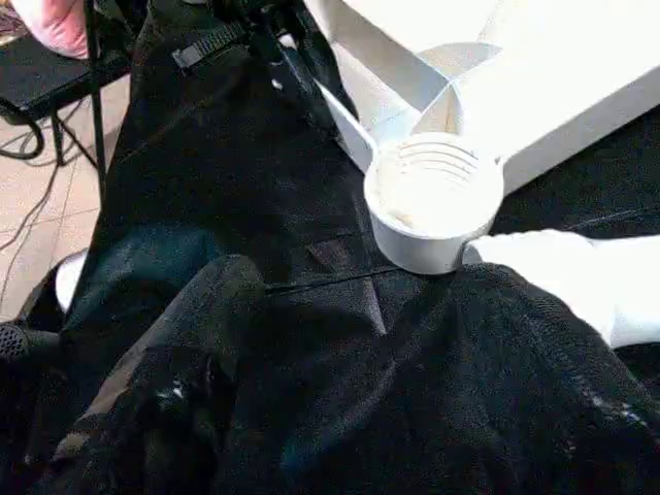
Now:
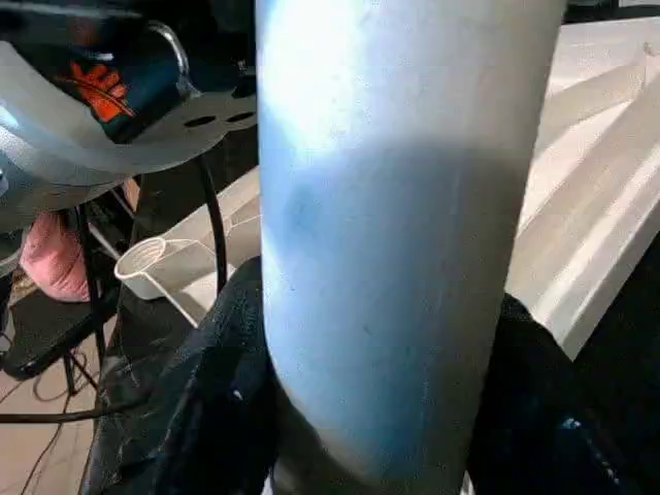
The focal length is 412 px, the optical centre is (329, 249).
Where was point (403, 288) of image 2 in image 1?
out of view
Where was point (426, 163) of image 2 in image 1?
out of view
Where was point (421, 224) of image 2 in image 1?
out of view
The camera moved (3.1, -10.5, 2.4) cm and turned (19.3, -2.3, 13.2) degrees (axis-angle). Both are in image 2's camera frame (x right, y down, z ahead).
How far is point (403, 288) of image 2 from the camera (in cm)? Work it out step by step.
Match in image 1: out of view, so can't triangulate
Depth by eye ≈ 6.2 cm
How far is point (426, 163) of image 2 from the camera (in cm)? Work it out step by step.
Match in image 1: out of view, so can't triangulate
Depth by eye ≈ 5.6 cm
